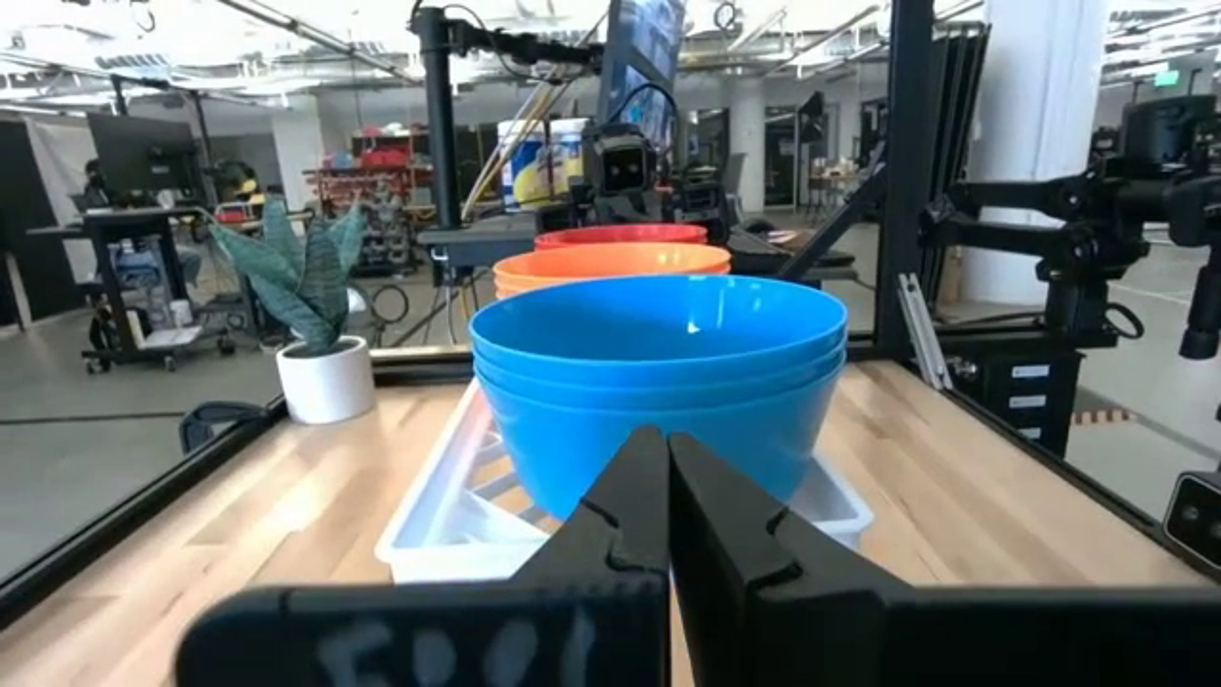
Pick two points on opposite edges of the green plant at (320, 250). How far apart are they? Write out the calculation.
Physical span: about 13.9 cm
Edges: (259, 296), (363, 219)
Apparent span = sqrt((363 - 259)^2 + (296 - 219)^2) = 129 px
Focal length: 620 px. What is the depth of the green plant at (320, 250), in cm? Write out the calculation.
Depth = focal length * physical span / apparent span = 620 * 13.9 / 129 = 66.8 cm
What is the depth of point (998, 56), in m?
3.381
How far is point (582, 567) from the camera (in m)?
0.061
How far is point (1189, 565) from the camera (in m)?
0.432
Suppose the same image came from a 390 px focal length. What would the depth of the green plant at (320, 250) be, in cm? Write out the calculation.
Depth = focal length * physical span / apparent span = 390 * 13.9 / 129 = 42.0 cm
